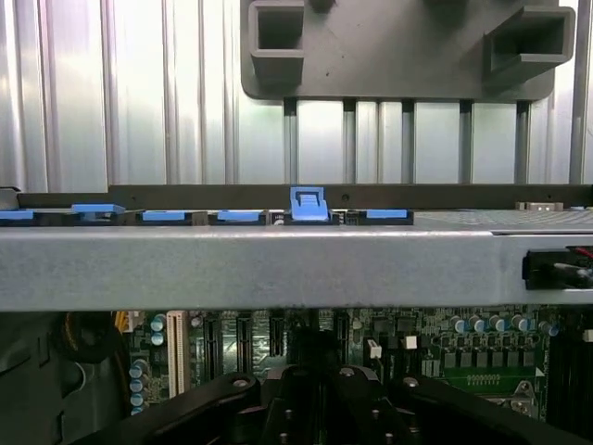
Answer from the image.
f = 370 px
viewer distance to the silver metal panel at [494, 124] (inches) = 9.7
